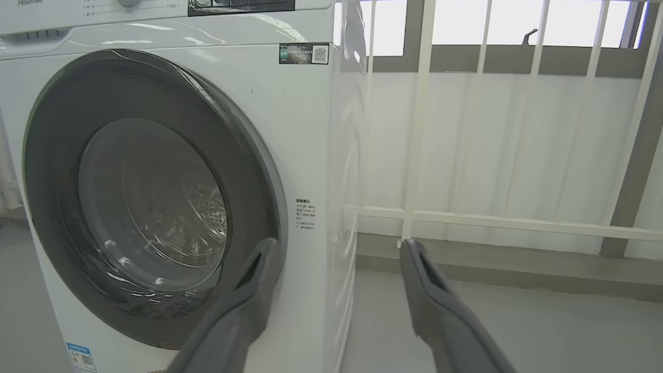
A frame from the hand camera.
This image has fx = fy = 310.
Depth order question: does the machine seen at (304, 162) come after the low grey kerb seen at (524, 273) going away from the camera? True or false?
False
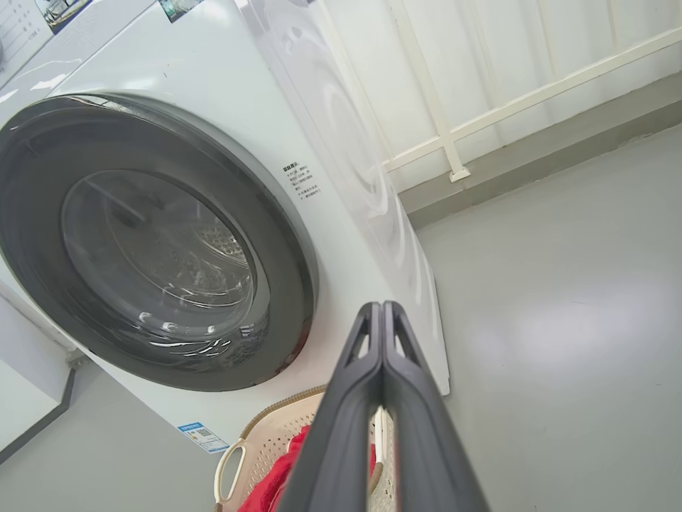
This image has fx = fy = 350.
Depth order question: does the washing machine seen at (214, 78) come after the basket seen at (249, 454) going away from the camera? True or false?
False
